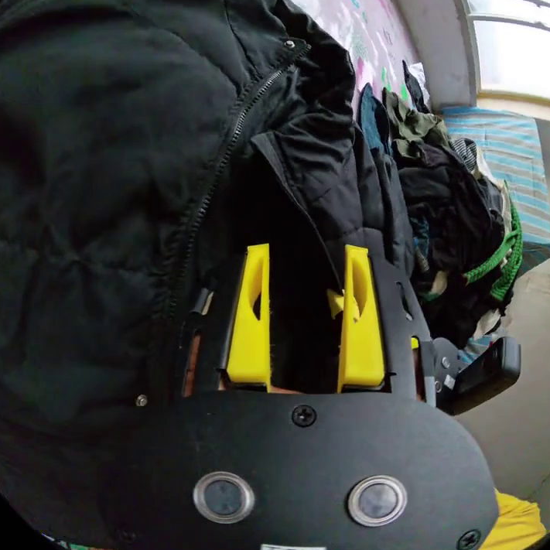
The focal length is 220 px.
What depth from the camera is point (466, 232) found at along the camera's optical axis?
1.629 ft

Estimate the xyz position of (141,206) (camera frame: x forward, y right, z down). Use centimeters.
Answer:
(13.0, -9.3, -4.4)

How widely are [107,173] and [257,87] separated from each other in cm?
16.8

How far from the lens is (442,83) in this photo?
1.060 meters

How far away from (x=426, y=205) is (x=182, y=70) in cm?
68.4

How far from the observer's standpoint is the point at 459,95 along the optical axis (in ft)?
3.517

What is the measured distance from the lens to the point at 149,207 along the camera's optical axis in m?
0.135

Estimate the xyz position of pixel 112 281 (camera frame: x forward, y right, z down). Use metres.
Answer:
(0.131, -0.115, 0.008)

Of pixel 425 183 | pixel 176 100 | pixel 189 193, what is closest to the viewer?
pixel 176 100

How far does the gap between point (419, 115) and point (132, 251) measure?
1.109 metres

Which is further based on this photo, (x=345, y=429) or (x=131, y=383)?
(x=131, y=383)

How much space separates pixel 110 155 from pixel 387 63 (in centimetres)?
93.3

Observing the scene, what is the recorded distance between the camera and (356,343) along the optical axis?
0.071m

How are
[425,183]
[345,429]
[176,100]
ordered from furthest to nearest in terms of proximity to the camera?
[425,183] > [176,100] > [345,429]

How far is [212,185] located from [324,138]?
0.172 metres

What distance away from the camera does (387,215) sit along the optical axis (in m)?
0.376

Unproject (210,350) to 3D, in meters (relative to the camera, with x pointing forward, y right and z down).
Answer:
(0.073, -0.023, 0.027)

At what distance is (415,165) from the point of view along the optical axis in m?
0.530

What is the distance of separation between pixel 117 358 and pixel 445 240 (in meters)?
0.770

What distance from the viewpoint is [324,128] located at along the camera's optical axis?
0.237 meters

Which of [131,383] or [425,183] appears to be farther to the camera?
[425,183]

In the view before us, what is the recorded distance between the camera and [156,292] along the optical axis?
16.4cm

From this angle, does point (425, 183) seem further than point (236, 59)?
Yes
